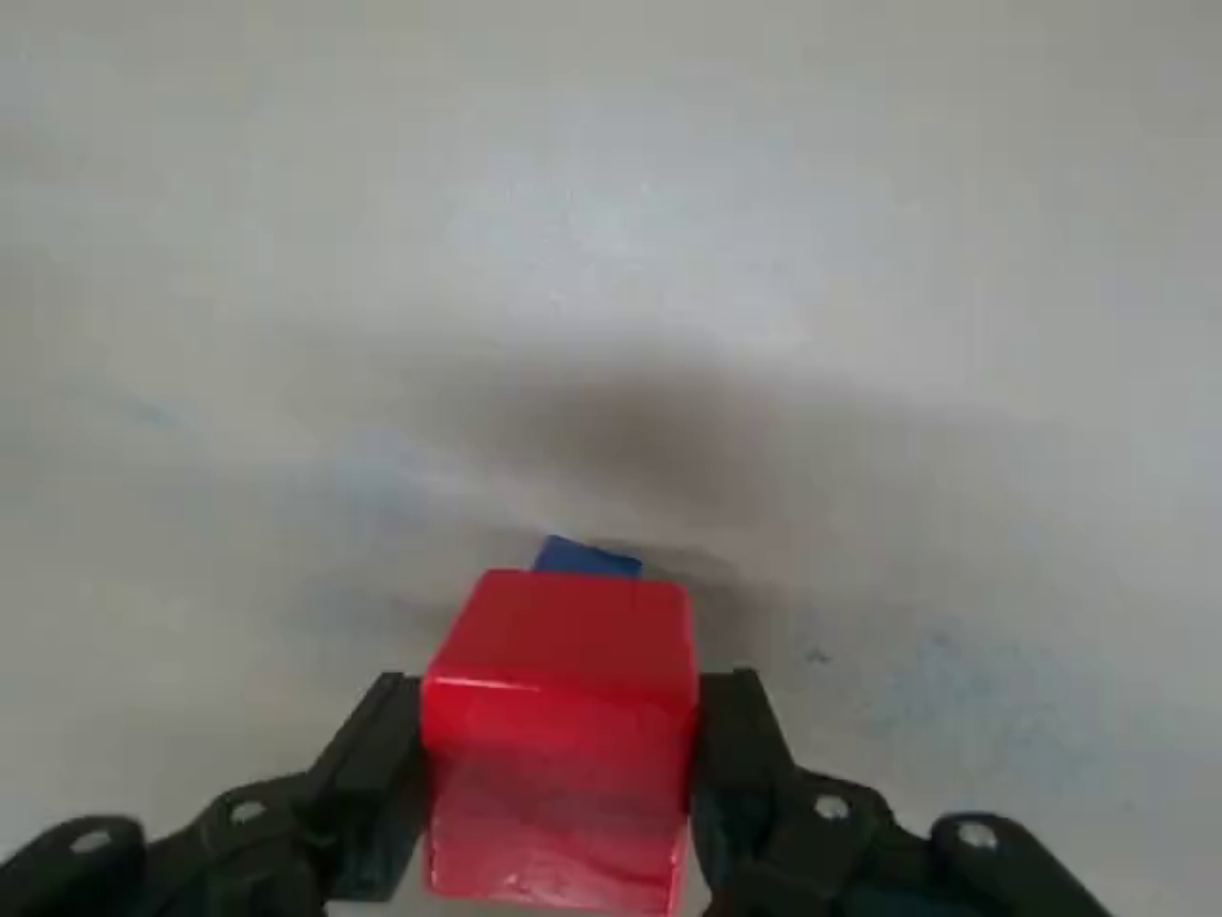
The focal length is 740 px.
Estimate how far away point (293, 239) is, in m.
0.223
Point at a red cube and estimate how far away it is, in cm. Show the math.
Location: (558, 705)
Endpoints: (423, 726), (689, 752)
Apparent size = √((689 − 423)² + (752 − 726)²) = 267 px
True size ≈ 4.3 cm
Depth = focal length × true size ÷ apparent size = 740 × 4.3 ÷ 267 = 11.9 cm
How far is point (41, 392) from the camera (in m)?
0.234
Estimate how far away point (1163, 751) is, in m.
0.238
